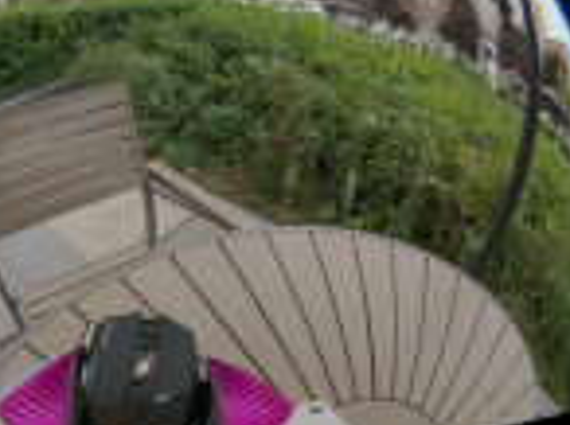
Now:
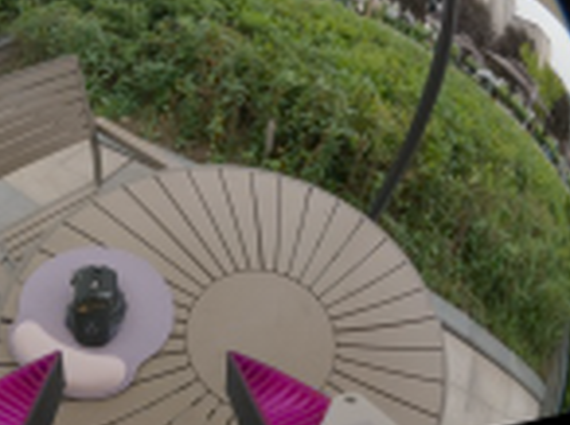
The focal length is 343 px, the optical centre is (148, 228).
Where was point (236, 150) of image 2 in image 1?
[313, 207]
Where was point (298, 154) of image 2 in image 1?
[382, 210]
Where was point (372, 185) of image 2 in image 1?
[461, 244]
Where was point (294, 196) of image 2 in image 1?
[410, 271]
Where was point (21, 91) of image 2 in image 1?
[55, 123]
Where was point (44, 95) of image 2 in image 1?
[85, 130]
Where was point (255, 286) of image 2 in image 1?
out of view
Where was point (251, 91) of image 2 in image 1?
[329, 138]
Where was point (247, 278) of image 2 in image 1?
[351, 413]
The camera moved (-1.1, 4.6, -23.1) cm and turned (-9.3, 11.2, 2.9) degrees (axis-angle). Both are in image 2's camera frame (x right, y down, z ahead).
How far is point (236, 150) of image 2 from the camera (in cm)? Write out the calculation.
Match in image 1: (313, 207)
Lens distortion: too large to triangulate
Estimated depth ≈ 196.5 cm
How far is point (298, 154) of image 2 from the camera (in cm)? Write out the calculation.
Match in image 1: (382, 210)
Lens distortion: too large to triangulate
Estimated depth ≈ 170.4 cm
